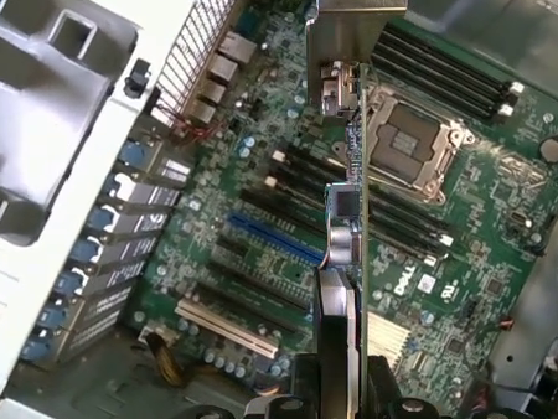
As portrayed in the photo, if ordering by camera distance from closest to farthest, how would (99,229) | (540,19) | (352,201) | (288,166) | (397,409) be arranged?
(397,409) → (352,201) → (99,229) → (540,19) → (288,166)

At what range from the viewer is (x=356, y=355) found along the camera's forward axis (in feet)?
0.493

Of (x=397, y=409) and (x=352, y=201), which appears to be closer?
(x=397, y=409)

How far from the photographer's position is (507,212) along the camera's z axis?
0.393 meters

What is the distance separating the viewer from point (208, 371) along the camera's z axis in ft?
1.279

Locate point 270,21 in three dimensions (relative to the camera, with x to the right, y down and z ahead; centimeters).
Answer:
(-0.6, -15.1, 39.6)

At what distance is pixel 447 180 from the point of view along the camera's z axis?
1.293 ft

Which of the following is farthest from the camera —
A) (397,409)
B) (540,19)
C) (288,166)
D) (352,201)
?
(288,166)

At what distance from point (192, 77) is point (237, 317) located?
0.186m

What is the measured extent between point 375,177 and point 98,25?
0.261 metres

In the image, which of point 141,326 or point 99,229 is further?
point 141,326

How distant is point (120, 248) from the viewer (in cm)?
31.7

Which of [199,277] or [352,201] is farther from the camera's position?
[199,277]

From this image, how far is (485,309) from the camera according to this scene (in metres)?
0.394

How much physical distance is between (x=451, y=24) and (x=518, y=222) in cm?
16.5

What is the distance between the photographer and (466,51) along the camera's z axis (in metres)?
0.391

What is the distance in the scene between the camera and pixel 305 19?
0.396 m

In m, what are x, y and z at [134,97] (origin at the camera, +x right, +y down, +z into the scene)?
(-0.071, -0.056, 0.248)

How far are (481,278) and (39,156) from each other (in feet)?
1.245

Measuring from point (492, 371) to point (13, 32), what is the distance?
0.490 m

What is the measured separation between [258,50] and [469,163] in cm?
19.3

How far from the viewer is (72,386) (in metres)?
0.287

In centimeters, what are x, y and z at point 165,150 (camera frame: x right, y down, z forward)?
(-6.8, -3.5, 29.9)
